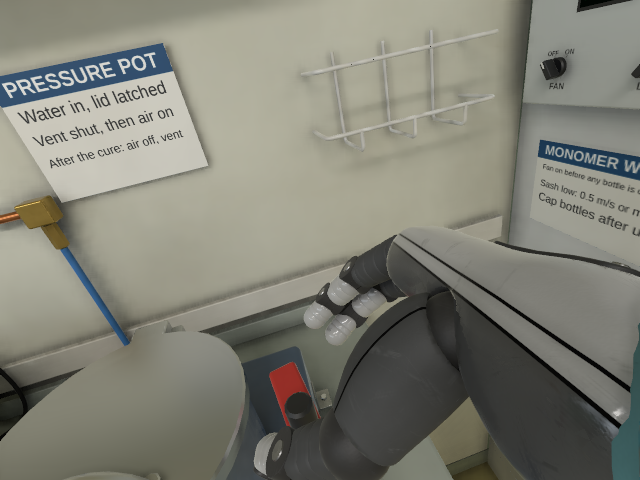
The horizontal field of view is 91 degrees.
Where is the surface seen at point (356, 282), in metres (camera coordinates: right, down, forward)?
(0.019, 0.023, 0.167)

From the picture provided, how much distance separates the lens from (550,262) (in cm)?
6.7

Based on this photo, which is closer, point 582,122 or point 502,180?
point 582,122

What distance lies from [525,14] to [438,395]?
0.644 metres

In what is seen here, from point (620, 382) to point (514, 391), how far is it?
0.051ft

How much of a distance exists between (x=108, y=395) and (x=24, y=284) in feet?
1.099

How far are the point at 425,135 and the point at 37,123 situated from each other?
561mm

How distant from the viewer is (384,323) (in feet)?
0.285

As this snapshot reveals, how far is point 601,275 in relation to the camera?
5.9 cm

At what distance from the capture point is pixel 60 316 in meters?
0.527

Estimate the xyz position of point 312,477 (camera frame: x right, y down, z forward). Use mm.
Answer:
(-2, 75, 99)

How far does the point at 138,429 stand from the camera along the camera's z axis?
25.9 centimetres

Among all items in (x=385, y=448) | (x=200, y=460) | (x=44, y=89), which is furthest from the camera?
(x=44, y=89)

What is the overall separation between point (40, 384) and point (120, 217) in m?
0.371

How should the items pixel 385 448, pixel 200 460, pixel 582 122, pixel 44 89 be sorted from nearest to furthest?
pixel 385 448 < pixel 200 460 < pixel 44 89 < pixel 582 122

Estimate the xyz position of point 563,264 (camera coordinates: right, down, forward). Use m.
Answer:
(0.050, 0.005, 0.065)

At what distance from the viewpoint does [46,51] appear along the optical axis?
0.382 metres

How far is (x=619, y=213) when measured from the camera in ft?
1.476

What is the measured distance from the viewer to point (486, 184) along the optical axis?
0.614 metres

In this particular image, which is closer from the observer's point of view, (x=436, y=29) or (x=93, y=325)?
(x=436, y=29)

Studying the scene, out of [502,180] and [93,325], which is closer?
[93,325]

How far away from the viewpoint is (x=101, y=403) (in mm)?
290

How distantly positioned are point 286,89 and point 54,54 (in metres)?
0.285
